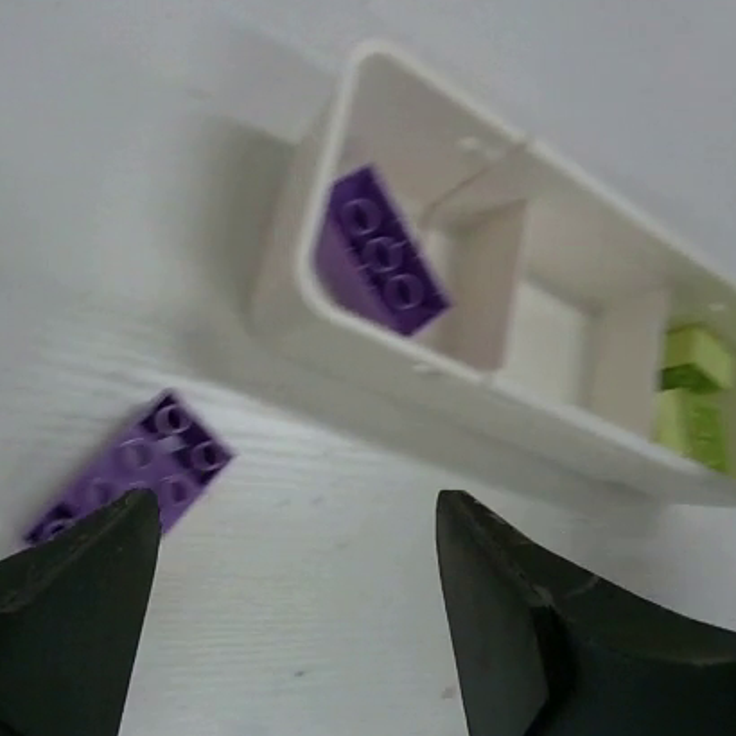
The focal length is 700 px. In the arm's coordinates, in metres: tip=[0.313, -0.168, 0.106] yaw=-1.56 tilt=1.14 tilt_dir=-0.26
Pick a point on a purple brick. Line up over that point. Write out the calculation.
Purple brick: at (372, 266)
Spot straight below the gripper: (185, 521)
Error right in the image ≈ 0.065 m
Error up in the image ≈ 0.094 m
Image right, in the arm's axes = (cos(yaw), sin(yaw)) = (cos(-1.56), sin(-1.56)) = (0.011, -1.000)
Image up, in the arm's axes = (-sin(yaw), cos(yaw)) = (1.000, 0.011)
Move = error right * image right + error up * image up = 0.065 * (0.011, -1.000) + 0.094 * (1.000, 0.011) = (0.095, -0.064) m
New position = tip + move = (0.313, -0.168) + (0.095, -0.064) = (0.408, -0.232) m
Distance to move = sqrt(0.095^2 + (-0.064)^2) = 0.115 m
Lined up before moving (within 0.02 m)? 0.115 >= 0.02, so no
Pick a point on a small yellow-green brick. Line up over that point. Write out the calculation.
Small yellow-green brick: at (699, 365)
Spot straight below the gripper: (185, 521)
Error right in the image ≈ 0.245 m
Error up in the image ≈ 0.077 m
Image right, in the arm's axes = (cos(yaw), sin(yaw)) = (cos(-1.56), sin(-1.56)) = (0.011, -1.000)
Image up, in the arm's axes = (-sin(yaw), cos(yaw)) = (1.000, 0.011)
Move = error right * image right + error up * image up = 0.245 * (0.011, -1.000) + 0.077 * (1.000, 0.011) = (0.080, -0.244) m
New position = tip + move = (0.313, -0.168) + (0.080, -0.244) = (0.393, -0.412) m
Distance to move = sqrt(0.080^2 + (-0.244)^2) = 0.257 m
Lined up before moving (within 0.02 m)? 0.257 >= 0.02, so no
